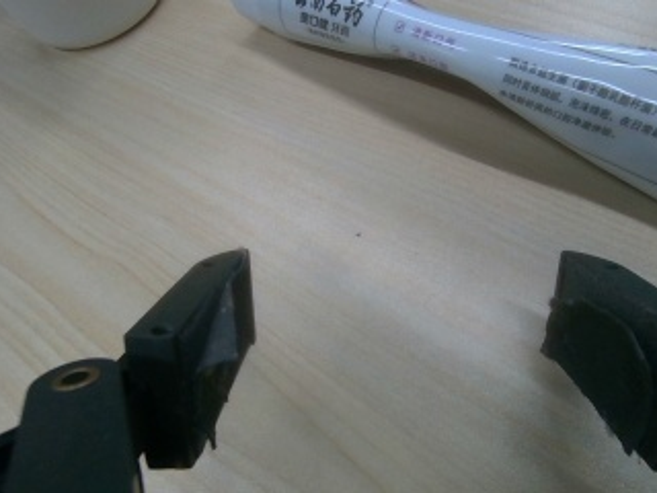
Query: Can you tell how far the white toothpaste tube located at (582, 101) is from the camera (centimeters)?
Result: 10.8 centimeters
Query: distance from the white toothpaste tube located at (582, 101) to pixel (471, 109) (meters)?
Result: 0.043 meters
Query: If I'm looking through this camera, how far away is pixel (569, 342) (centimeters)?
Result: 8.3 centimeters
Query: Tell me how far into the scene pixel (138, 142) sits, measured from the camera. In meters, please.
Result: 0.176 meters
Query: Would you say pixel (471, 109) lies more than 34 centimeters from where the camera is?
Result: No
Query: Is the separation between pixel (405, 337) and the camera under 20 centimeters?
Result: Yes
